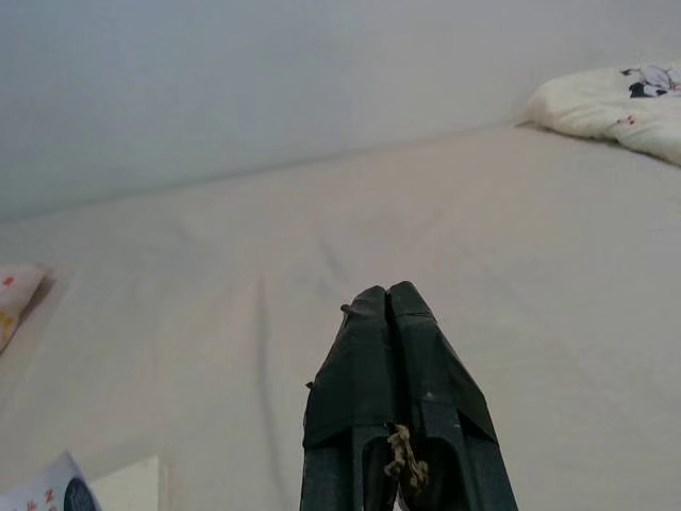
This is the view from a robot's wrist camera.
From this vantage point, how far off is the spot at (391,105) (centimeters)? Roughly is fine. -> 88 cm
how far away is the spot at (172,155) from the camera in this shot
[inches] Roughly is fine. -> 34 in
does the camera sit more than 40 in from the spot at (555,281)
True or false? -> false
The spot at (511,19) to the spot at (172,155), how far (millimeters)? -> 727 mm
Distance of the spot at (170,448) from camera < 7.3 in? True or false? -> false
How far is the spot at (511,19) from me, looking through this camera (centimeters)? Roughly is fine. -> 85 cm
